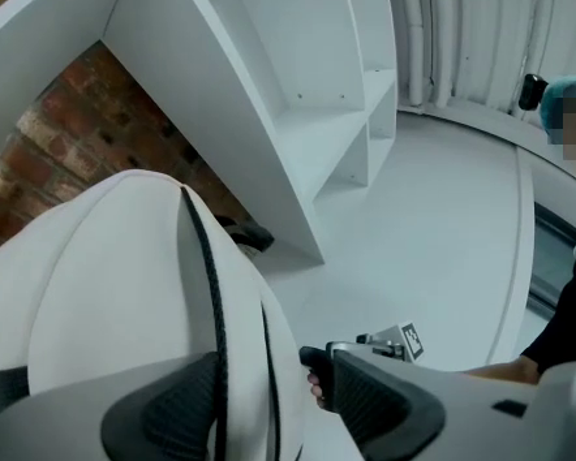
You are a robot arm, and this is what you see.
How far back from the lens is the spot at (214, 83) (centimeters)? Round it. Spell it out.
twenty centimetres
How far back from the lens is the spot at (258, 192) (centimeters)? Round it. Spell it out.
forty-two centimetres
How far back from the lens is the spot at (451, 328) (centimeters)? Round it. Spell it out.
fifty-nine centimetres
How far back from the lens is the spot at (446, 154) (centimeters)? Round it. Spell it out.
one hundred five centimetres
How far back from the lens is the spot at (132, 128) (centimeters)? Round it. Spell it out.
thirty-three centimetres
